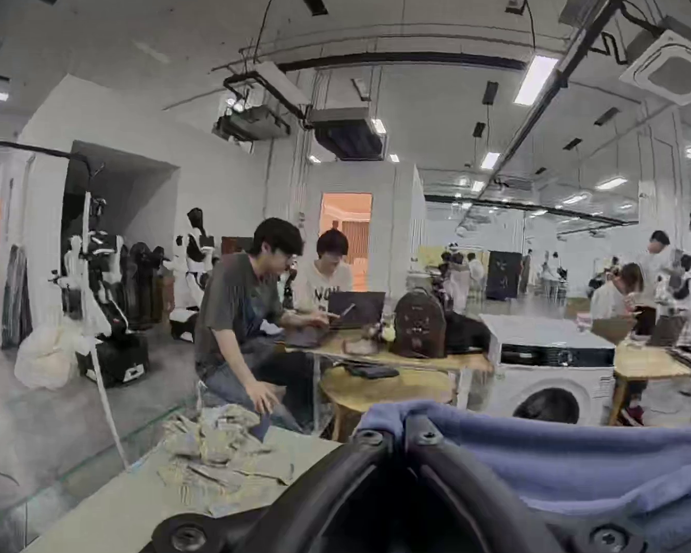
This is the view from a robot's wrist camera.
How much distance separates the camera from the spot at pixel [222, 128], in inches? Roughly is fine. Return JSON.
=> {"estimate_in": 197}
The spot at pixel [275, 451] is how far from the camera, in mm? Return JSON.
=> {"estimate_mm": 697}
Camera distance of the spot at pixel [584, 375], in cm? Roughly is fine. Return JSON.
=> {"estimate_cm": 93}
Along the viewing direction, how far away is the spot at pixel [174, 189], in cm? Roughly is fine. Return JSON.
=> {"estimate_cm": 411}
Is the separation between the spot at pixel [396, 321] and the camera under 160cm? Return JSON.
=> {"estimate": true}
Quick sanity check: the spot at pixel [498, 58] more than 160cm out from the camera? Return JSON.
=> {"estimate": true}
